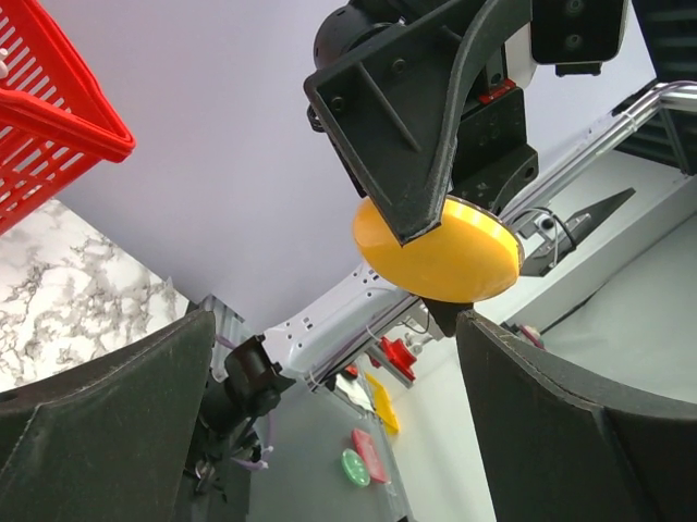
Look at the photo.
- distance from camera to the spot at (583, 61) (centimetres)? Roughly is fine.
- Approximately 22 centimetres.
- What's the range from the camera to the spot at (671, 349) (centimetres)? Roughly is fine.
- Approximately 246 centimetres.
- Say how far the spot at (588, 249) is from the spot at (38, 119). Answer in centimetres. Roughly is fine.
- Approximately 317 centimetres.
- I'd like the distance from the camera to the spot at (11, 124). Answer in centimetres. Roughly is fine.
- Approximately 31 centimetres.
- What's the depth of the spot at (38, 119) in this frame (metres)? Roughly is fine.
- Approximately 0.32 metres.
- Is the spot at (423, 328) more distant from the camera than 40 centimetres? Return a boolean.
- True
